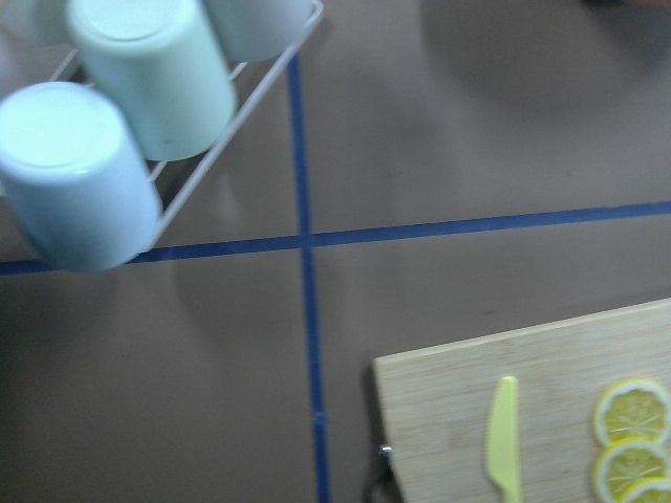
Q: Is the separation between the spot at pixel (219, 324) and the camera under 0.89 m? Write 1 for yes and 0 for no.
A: 1
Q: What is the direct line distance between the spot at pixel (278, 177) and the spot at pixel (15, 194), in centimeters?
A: 18.4 cm or so.
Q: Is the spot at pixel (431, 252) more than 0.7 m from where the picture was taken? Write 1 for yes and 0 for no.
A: 0
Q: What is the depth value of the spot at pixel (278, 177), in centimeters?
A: Approximately 37.3 cm.
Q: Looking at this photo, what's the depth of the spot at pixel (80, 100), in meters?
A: The camera is 0.227 m from the spot at pixel (80, 100).
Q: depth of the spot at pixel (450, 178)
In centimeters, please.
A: 37.3 cm, roughly.
